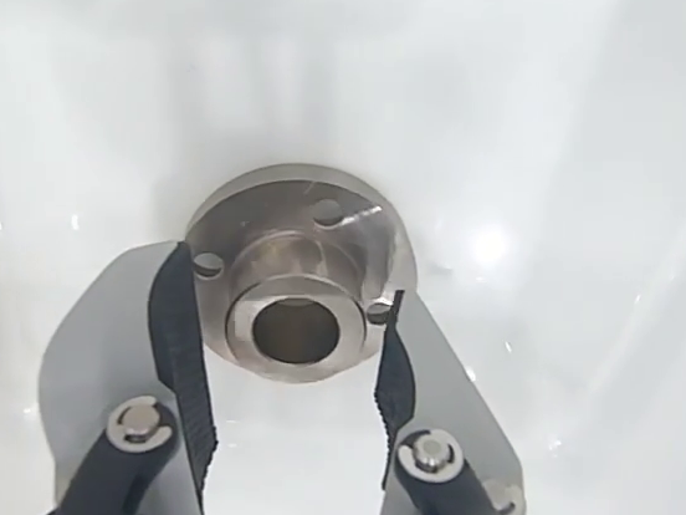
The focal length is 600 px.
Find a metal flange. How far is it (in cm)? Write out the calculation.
Pixel: (305, 255)
Edges: (281, 165), (325, 378)
Size in pixels = sqrt((325 - 281)^2 + (378 - 165)^2) = 217 px
Actual size: about 5.0 cm
Distance = focal length * actual size / size in pixels = 600 * 5.0 / 217 = 13.8 cm
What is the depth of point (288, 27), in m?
0.112
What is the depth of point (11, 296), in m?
0.150
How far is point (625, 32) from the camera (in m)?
0.112
